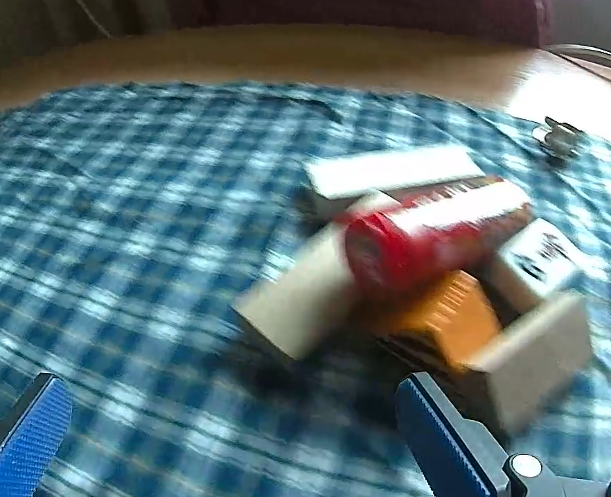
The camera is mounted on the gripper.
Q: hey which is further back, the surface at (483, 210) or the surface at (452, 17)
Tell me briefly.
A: I think the surface at (452, 17).
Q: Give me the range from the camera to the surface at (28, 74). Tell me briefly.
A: 0.432m or so.
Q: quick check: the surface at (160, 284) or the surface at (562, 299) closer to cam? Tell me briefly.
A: It's the surface at (562, 299).
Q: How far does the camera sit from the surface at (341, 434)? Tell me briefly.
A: The depth is 0.138m.
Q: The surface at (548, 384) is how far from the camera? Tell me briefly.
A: Roughly 0.132m from the viewpoint.
